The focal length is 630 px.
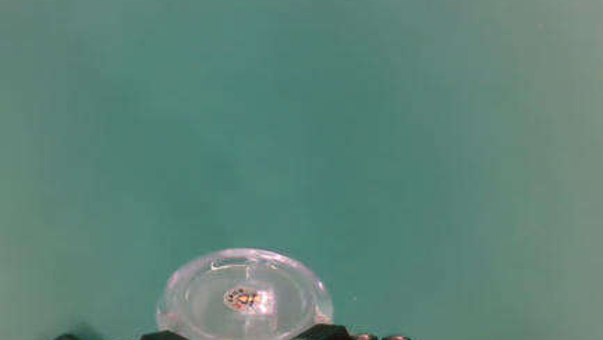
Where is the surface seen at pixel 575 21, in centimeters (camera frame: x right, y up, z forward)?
(20.7, 11.2, 49.7)

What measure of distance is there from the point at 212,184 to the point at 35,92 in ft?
0.440

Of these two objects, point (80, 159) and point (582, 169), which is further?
point (582, 169)

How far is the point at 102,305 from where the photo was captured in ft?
1.382

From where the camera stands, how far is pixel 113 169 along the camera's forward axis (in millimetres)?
422

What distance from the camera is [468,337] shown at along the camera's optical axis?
0.479m

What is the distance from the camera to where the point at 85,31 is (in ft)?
1.367

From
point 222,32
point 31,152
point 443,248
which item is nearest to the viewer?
point 31,152

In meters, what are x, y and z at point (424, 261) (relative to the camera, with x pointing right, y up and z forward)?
(0.090, -0.067, 0.471)

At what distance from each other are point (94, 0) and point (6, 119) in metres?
0.099

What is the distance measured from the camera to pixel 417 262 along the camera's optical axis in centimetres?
47.0

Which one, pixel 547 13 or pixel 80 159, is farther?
pixel 547 13

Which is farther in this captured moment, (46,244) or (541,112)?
(541,112)

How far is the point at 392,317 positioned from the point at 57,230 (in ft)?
0.804

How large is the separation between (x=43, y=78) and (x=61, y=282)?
0.452 ft

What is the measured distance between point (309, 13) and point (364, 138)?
98 mm

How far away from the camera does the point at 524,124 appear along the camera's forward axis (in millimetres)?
488

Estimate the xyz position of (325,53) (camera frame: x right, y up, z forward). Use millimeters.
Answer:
(17, 83, 454)

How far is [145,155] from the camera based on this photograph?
1.400 ft

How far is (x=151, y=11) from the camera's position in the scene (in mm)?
426

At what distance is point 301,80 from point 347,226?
11.0 centimetres

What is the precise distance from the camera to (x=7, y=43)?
406 mm

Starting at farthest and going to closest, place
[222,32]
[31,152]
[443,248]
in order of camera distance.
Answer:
[443,248] → [222,32] → [31,152]
